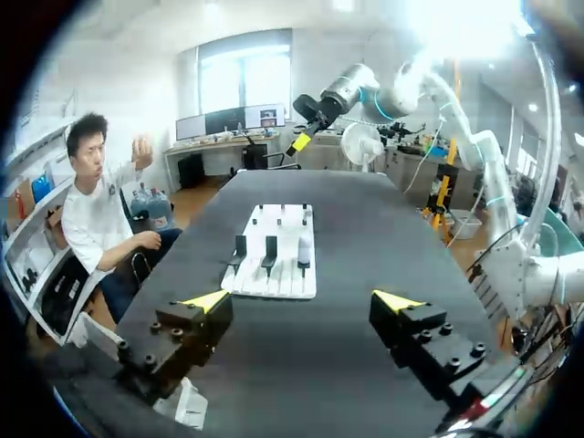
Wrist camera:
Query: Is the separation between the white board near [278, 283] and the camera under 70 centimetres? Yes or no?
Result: Yes
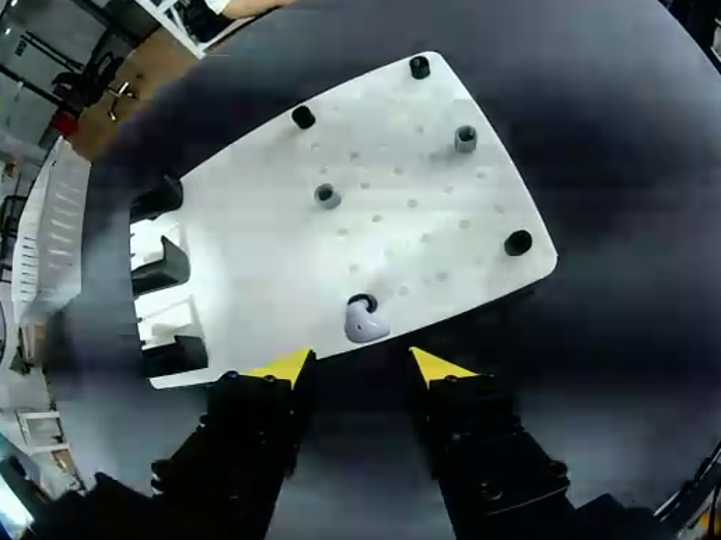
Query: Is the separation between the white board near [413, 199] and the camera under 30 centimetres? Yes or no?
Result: Yes
